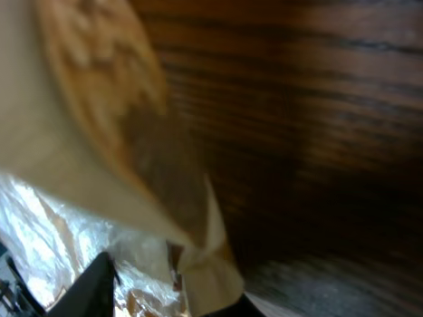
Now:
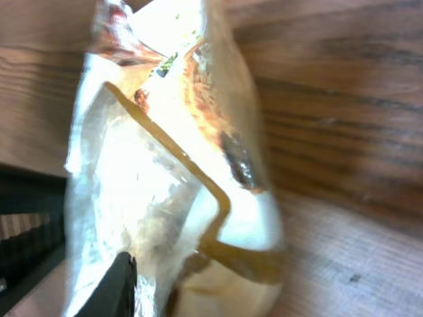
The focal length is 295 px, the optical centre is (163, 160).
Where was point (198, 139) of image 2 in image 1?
out of view
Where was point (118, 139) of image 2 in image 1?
out of view
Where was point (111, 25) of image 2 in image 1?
out of view
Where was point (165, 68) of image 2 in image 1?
out of view
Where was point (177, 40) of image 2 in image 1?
out of view
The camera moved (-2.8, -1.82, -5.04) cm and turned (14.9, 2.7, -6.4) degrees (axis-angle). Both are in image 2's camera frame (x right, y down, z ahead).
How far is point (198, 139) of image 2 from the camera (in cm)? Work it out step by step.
In image 1: out of view, so can't triangulate
Estimated depth ≈ 11.8 cm
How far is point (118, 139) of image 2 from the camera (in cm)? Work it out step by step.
In image 1: out of view, so can't triangulate
Estimated depth ≈ 12.4 cm
